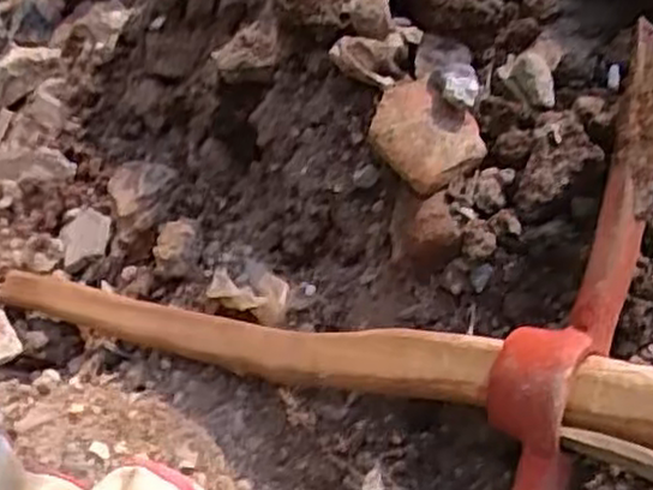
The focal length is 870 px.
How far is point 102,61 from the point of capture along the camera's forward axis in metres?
0.969

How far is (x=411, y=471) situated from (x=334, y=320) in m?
0.131

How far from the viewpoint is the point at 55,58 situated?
102.2 cm

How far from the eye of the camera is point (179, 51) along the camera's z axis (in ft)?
3.042

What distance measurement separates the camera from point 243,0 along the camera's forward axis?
835 mm

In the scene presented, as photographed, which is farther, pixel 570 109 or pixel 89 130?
pixel 89 130

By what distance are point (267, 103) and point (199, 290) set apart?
17.4cm

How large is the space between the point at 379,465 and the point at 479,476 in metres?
0.072

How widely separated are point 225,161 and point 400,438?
38.9cm

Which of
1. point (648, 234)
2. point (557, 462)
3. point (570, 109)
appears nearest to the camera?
point (557, 462)

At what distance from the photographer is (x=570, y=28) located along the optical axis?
0.679 meters

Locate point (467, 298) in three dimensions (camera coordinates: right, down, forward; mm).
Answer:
(98, 37, 602)

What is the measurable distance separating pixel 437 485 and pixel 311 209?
238mm

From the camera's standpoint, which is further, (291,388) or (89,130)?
(89,130)

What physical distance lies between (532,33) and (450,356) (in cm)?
29.3

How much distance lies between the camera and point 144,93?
0.942 m

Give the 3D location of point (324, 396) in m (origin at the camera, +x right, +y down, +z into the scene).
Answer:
(-0.001, 0.114, 0.653)

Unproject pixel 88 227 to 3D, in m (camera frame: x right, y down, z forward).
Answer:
(-0.244, -0.018, 0.902)

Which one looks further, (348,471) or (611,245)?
(348,471)

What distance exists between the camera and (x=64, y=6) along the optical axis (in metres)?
1.153

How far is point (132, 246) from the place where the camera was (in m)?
0.843

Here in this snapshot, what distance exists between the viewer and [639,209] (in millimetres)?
519

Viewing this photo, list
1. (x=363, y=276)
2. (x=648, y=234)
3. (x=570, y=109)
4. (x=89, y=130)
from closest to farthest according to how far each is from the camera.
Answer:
(x=648, y=234) < (x=570, y=109) < (x=363, y=276) < (x=89, y=130)
